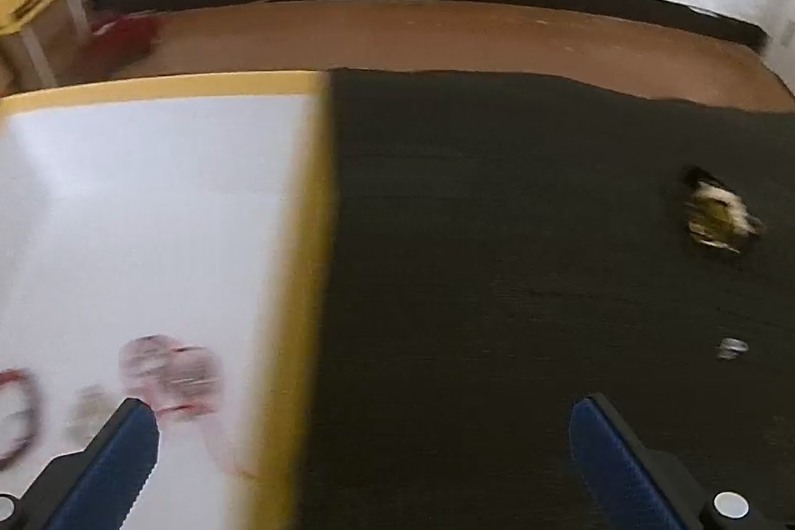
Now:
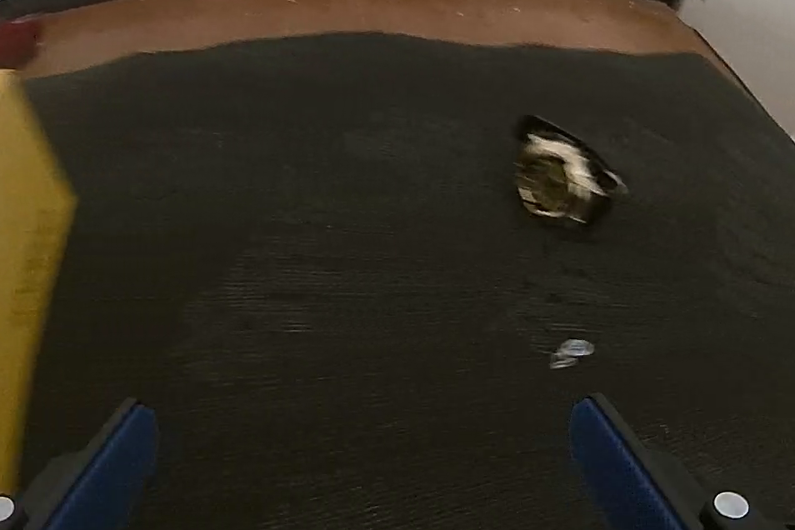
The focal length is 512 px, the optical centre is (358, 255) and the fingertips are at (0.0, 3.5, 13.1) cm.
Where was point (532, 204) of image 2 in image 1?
[700, 236]
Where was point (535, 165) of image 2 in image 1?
[704, 206]
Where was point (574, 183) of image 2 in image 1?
[733, 222]
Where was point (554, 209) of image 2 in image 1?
[717, 241]
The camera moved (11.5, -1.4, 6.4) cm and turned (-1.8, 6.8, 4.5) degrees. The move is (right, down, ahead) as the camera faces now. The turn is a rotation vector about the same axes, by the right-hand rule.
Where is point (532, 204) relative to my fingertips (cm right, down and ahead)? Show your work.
Match in image 1: (700, 236)
Lens distortion: too large to triangulate
Estimated depth: about 29.3 cm
Right of the camera: about 10.4 cm
Down from the camera: about -3.1 cm
Offset = (right, down, depth) - fingertips = (10.4, -3.1, 29.3) - (0.0, 3.5, 13.1) = (10.4, -6.6, 16.2) cm
Between the fingers? no
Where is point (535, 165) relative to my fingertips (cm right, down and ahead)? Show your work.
Match in image 1: (704, 206)
Lens distortion: too large to triangulate
Estimated depth: about 28.4 cm
Right of the camera: about 10.4 cm
Down from the camera: about -5.3 cm
Offset = (right, down, depth) - fingertips = (10.4, -5.3, 28.4) - (0.0, 3.5, 13.1) = (10.4, -8.8, 15.3) cm
Between the fingers? no
